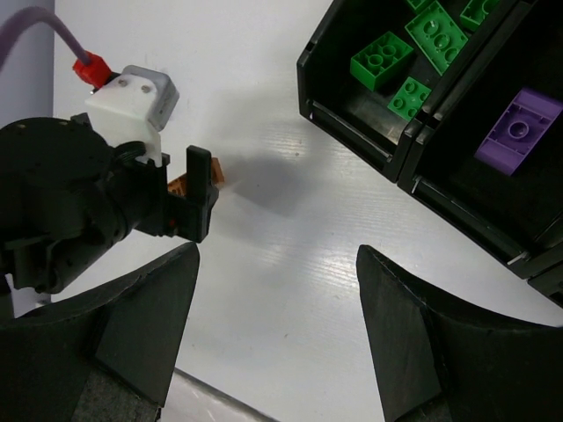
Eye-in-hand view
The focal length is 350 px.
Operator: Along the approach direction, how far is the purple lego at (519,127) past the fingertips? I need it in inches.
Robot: 5.2in.
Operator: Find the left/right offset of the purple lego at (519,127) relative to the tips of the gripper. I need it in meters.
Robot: Right by 0.179m.
